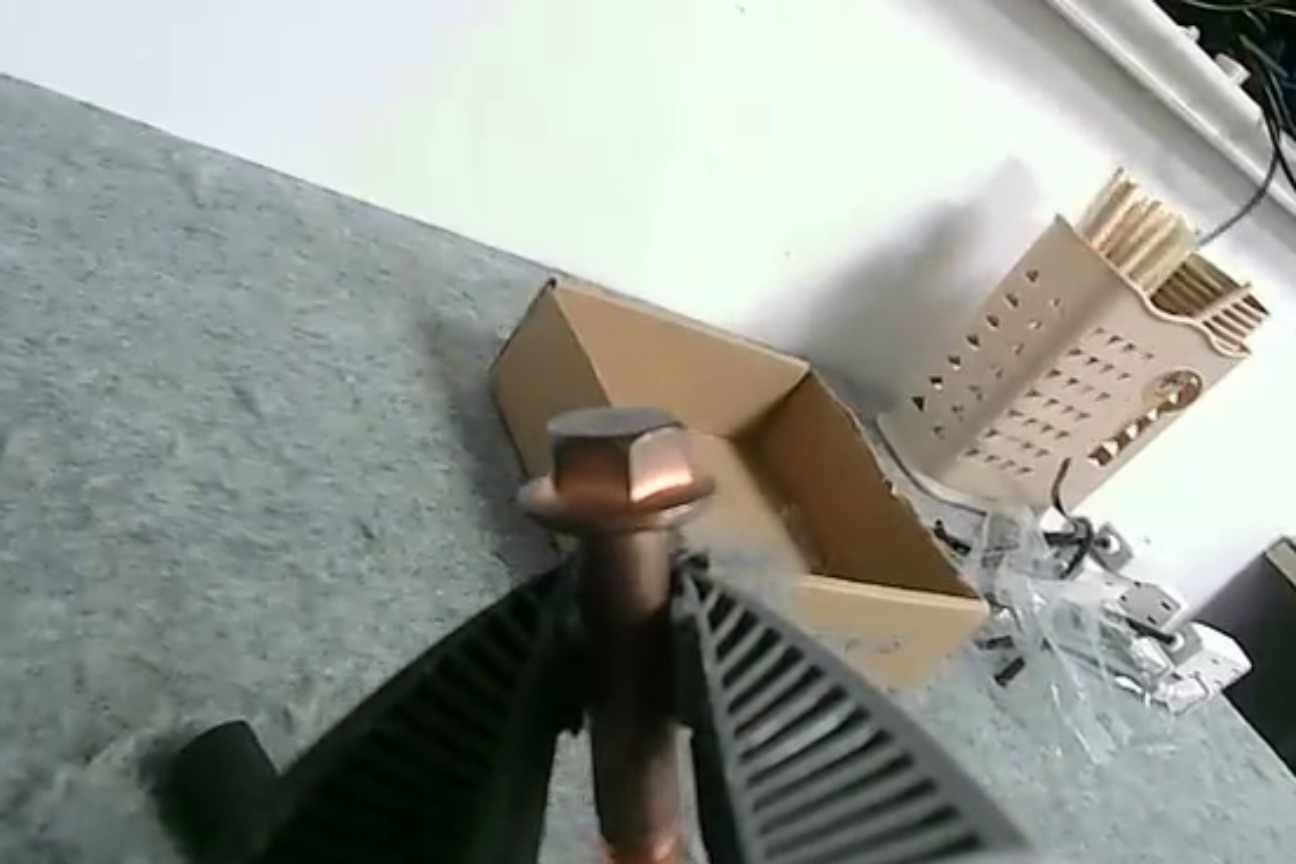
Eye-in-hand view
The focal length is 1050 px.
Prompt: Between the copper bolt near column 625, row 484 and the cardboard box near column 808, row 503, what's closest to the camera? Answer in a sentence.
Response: Of the copper bolt near column 625, row 484 and the cardboard box near column 808, row 503, the camera is closer to the copper bolt.

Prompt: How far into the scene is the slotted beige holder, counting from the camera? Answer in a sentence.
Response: The range from the camera to the slotted beige holder is 62.0 centimeters.

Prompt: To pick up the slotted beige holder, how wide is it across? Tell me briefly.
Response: Edge to edge, the slotted beige holder spans 20.9 centimeters.

